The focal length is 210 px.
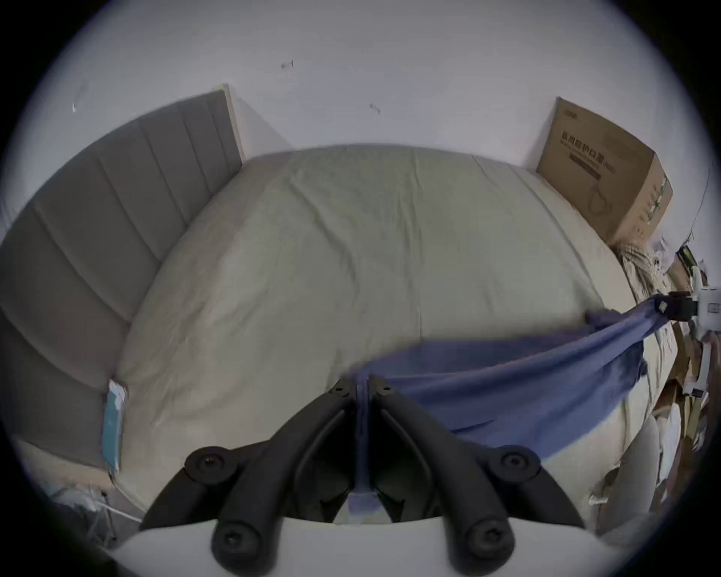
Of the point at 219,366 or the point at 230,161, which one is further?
the point at 230,161

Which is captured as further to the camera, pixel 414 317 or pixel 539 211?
pixel 539 211

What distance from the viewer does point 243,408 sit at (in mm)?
201

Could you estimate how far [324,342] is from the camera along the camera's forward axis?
0.257 metres

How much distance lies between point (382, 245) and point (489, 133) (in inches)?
36.08

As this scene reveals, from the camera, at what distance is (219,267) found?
1.108ft

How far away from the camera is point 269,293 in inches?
11.88

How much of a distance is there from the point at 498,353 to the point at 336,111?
0.942 metres

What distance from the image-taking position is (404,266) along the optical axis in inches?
13.16

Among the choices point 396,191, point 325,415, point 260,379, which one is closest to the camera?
point 325,415

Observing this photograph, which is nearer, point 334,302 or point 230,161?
point 334,302

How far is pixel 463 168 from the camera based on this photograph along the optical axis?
0.633m

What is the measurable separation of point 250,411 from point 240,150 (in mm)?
973

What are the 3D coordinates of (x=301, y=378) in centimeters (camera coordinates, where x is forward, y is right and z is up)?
(22.8, -6.9, -10.3)

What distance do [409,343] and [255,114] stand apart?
996 mm

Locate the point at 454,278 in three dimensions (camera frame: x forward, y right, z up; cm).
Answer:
(31.9, 15.0, 1.7)

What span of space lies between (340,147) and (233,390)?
876mm

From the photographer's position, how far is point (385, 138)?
75.8 cm

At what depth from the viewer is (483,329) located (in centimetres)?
26.6

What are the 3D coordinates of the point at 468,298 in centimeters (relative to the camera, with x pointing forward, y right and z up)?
(29.7, 16.2, -1.3)

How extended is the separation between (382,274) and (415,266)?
0.057m

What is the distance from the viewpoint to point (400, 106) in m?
0.644

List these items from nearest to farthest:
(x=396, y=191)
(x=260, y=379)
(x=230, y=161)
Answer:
(x=260, y=379), (x=396, y=191), (x=230, y=161)
